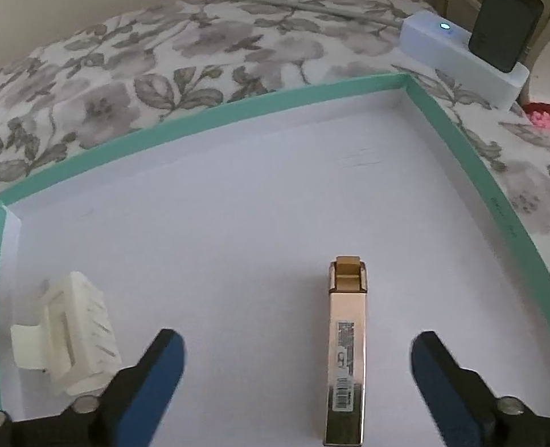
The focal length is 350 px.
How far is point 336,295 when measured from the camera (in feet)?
0.47

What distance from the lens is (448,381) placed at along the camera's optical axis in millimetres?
74

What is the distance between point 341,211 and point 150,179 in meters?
0.12

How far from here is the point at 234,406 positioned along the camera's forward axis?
142 mm

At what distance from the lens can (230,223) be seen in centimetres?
18.9

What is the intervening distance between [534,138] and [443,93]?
85 mm

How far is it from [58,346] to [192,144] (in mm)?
139

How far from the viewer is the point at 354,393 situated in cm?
12.3

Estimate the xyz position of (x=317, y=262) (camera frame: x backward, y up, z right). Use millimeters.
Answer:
(-175, -20, 21)

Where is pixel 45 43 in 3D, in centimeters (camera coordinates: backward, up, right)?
(-37.3, 25.9, -33.1)

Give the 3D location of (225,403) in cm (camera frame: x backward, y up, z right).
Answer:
(-14.2, -8.1, -2.3)

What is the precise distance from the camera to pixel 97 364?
127 mm

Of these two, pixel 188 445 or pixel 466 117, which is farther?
pixel 466 117

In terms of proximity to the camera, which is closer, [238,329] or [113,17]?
[238,329]

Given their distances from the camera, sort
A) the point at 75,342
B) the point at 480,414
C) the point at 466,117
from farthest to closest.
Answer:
1. the point at 466,117
2. the point at 75,342
3. the point at 480,414

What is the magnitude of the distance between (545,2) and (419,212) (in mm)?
264

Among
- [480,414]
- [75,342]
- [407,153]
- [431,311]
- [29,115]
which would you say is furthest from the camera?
[29,115]

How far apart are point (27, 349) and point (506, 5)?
0.36 metres

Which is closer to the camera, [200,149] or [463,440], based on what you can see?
[463,440]

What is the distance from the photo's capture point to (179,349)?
10.2 centimetres

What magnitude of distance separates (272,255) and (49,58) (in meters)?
0.38

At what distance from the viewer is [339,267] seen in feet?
0.49

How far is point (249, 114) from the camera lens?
206 mm
